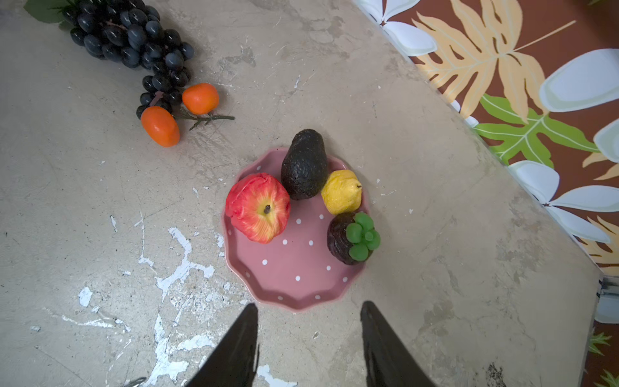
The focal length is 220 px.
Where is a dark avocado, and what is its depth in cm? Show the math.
Pixel: (304, 164)
Opposite edges: (292, 199), (322, 136)
Size in pixels = sqrt((322 - 292)**2 + (199 - 136)**2) = 70 px
Physical size ~ 8.0 cm
Depth = focal length * physical size / size in pixels = 220 * 8.0 / 70 = 25.1 cm
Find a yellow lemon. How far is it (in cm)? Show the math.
Pixel: (341, 191)
Opposite edges: (321, 195), (362, 187)
Size in pixels = sqrt((362 - 321)**2 + (195 - 187)**2) = 42 px
Physical size ~ 5.2 cm
Depth = focal length * physical size / size in pixels = 220 * 5.2 / 42 = 27.2 cm
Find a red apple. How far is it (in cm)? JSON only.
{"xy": [258, 207], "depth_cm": 21.4}
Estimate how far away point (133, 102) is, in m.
0.28
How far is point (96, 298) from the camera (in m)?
0.23
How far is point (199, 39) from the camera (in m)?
0.32
